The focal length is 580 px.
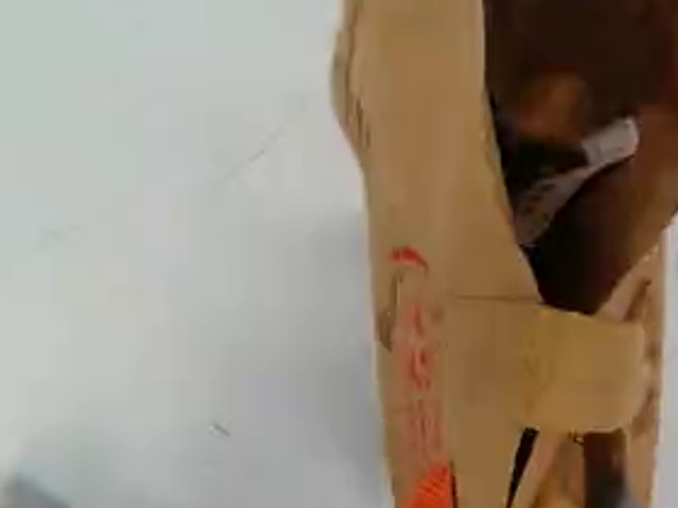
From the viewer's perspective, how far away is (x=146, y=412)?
20.59 inches

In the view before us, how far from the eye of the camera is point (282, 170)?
47.3cm

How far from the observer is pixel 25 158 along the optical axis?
20.46 inches

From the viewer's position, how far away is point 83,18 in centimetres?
49.6

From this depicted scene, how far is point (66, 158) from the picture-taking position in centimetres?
51.2

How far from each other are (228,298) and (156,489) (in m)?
0.195

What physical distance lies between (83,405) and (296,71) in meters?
0.329

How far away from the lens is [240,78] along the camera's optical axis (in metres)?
0.474

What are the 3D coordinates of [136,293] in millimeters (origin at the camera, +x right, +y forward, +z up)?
(-158, 511, -37)

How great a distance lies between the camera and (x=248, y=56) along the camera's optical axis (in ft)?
1.543

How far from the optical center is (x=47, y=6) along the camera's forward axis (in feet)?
1.646

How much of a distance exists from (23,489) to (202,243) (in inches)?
11.73

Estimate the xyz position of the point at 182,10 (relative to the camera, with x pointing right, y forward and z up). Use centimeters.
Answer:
(-10.0, 47.9, 15.9)

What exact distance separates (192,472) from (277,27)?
14.21 inches

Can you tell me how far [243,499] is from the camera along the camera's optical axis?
512 millimetres

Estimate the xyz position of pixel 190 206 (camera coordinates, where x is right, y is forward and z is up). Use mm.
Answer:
(-108, 493, 30)

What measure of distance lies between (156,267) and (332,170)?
0.531ft
